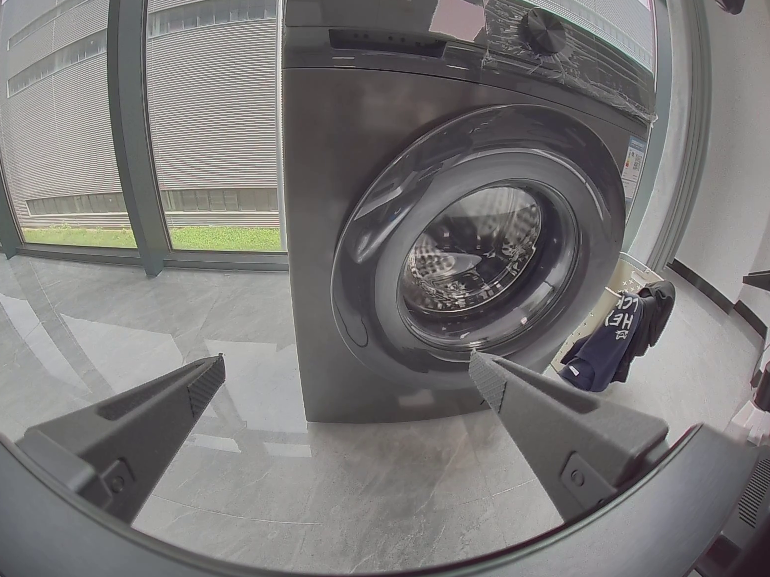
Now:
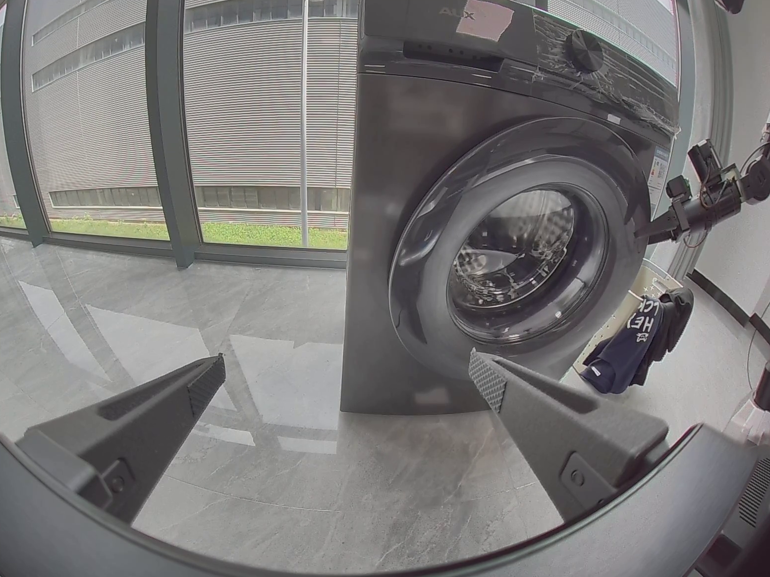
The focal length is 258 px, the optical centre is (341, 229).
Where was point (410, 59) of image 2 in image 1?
[341, 49]
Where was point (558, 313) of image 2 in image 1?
[523, 319]
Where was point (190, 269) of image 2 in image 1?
[159, 277]
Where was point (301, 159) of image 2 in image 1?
[269, 161]
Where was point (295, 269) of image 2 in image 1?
[267, 274]
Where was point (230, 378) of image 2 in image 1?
hidden
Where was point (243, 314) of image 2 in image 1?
[211, 322]
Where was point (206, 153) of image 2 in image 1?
[181, 156]
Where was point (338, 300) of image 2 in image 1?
hidden
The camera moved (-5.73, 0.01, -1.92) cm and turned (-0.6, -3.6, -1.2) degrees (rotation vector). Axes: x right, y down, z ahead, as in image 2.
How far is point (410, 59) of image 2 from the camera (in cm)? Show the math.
Match in image 1: (341, 49)
Lens distortion: too large to triangulate
Estimated depth ~ 25.4 cm
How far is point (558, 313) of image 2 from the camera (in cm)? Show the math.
Match in image 1: (523, 319)
Lens distortion: too large to triangulate
Estimated depth ~ 39.7 cm
